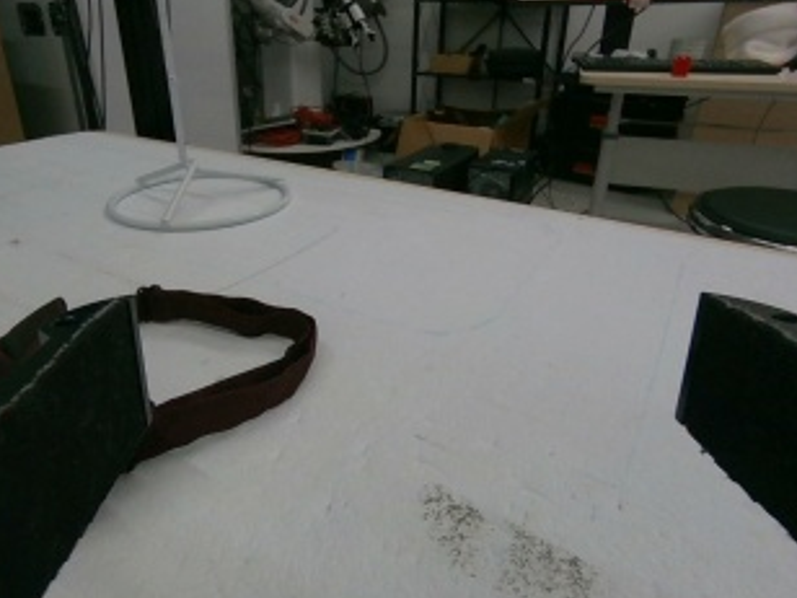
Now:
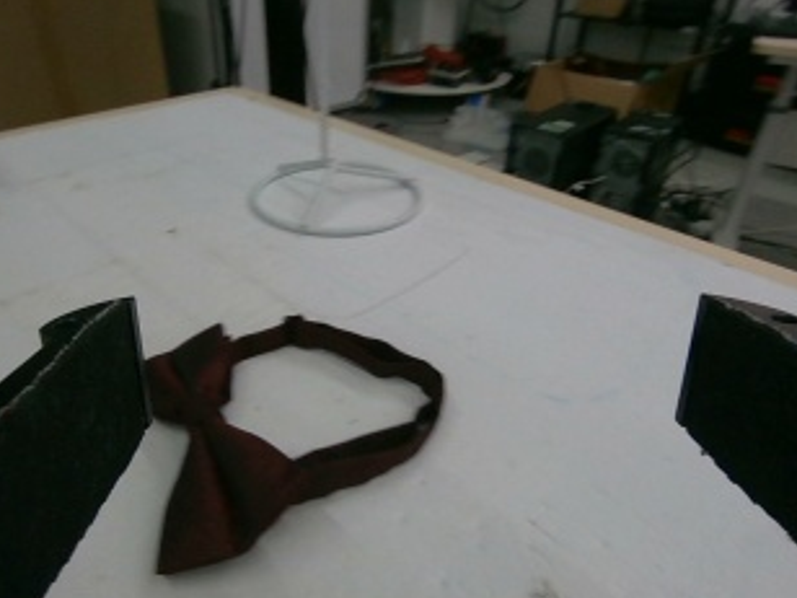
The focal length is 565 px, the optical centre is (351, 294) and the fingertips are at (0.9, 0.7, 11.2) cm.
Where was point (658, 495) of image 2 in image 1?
[544, 396]
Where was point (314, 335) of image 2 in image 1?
[174, 306]
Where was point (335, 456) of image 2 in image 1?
[195, 398]
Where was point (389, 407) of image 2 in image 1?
[258, 357]
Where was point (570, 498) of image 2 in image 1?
[456, 410]
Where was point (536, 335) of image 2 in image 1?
[410, 285]
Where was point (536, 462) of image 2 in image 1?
[419, 385]
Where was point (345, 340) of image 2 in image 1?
[208, 303]
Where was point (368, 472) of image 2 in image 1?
[237, 418]
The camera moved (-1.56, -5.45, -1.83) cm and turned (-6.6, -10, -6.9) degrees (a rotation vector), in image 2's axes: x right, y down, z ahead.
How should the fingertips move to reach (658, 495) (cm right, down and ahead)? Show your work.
Match in image 1: (544, 396)
Lens distortion: small
Corrected for the turn = (544, 396) rotated by (6.6, 10, 6.9) degrees = (647, 365)
Parallax in y = 365 - 495 = -130 px
Pixels from centre = 365 - 294 = 71 px
Depth = (focal length · move down - pixels from centre · move ahead) / parallax = (565 · (-5.45) - 71 · (-1.83)) / (-130) = (-3079.25 - (-129.93)) / (-130) = -2949.32 / (-130) = 22.7 cm
Right of the camera ≈ 12.5 cm
Down from the camera ≈ 8.2 cm
Offset = (right, down, depth) - fingertips = (12.5, 8.2, 22.7) - (0.9, 0.7, 11.2) = (11.6, 7.5, 11.5) cm
Is that point where the fingertips would close? no
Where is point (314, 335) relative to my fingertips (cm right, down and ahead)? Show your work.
Match in image 1: (174, 306)
Lens distortion: small
Corrected for the turn = (174, 306) rotated by (6.6, 10, 6.9) degrees = (281, 227)
Parallax in y = 227 - 335 = -108 px
Pixels from centre = 227 - 294 = -67 px
Depth = (focal length · move down - pixels from centre · move ahead) / parallax = (565 · (-5.45) - (-67) · (-1.83)) / (-108) = (-3079.25 - 122.61) / (-108) = -3201.86 / (-108) = 29.6 cm
Right of the camera = (x - centre x) · depth / focal length = (314 - 351) · 29.6 / 565 = -1.9 cm
Down from the camera = (y - centre y) · depth / focal length = (335 - 294) · 29.6 / 565 = 2.1 cm
Offset = (right, down, depth) - fingertips = (-1.9, 2.1, 29.6) - (0.9, 0.7, 11.2) = (-2.8, 1.4, 18.4) cm
Is that point where the fingertips would close? no
